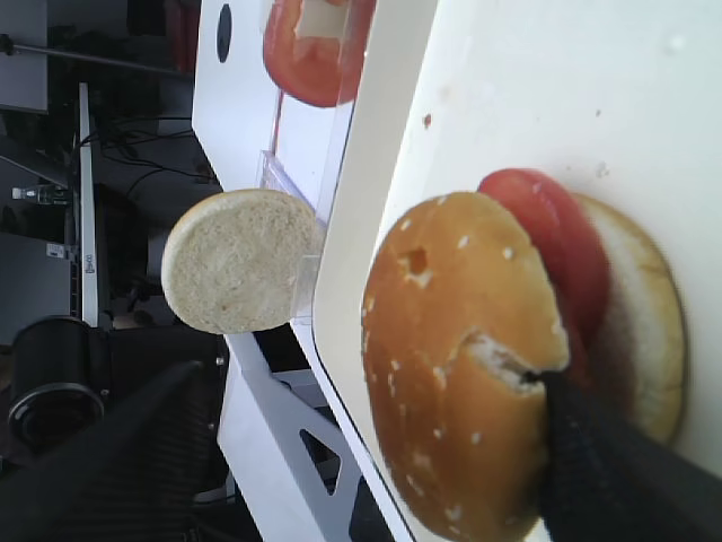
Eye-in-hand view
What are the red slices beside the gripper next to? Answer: A bun half
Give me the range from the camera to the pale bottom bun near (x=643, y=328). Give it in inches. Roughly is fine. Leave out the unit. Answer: 5
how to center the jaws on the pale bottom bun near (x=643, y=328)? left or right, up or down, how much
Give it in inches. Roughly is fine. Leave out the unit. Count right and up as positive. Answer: [3, 0]
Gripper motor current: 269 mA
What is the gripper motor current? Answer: The gripper motor current is 269 mA.
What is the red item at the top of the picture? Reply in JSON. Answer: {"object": "tomato slice"}
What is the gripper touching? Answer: The gripper is touching a seeded top bun.
